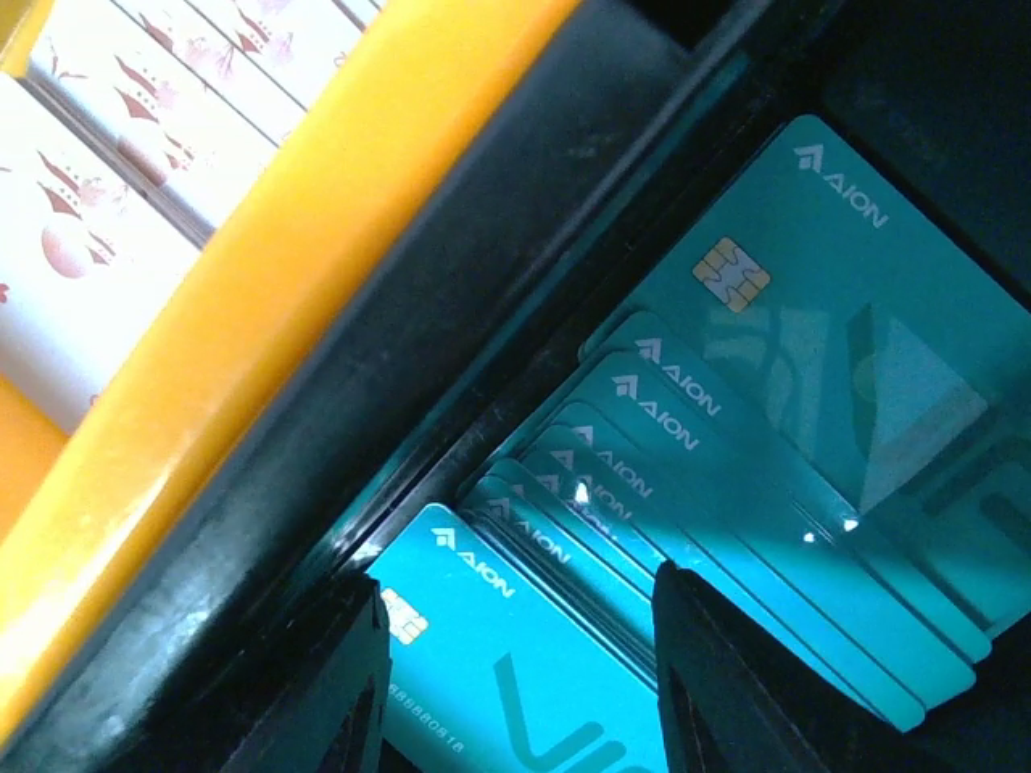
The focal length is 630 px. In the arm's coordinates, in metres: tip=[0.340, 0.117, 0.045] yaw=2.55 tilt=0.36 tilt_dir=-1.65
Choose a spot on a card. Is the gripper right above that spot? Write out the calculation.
Card: pixel (485, 699)
Where the gripper would land: (541, 552)
Error right in the image: about -0.012 m
Error up in the image: about -0.032 m
Image right, in the arm's axes = (cos(yaw), sin(yaw)) = (cos(2.55), sin(2.55)) = (-0.830, 0.558)
Image up, in the arm's axes = (-sin(yaw), cos(yaw)) = (-0.558, -0.830)
Move = error right * image right + error up * image up = -0.012 * (-0.830, 0.558) + (-0.032) * (-0.558, -0.830) = (0.028, 0.020) m
Goal = tip + move = (0.340, 0.117) + (0.028, 0.020) = (0.368, 0.137) m
Distance to move = sqrt(0.028^2 + 0.020^2) = 0.034 m
Lined up (within 0.02 m)? 0.034 >= 0.02, so no
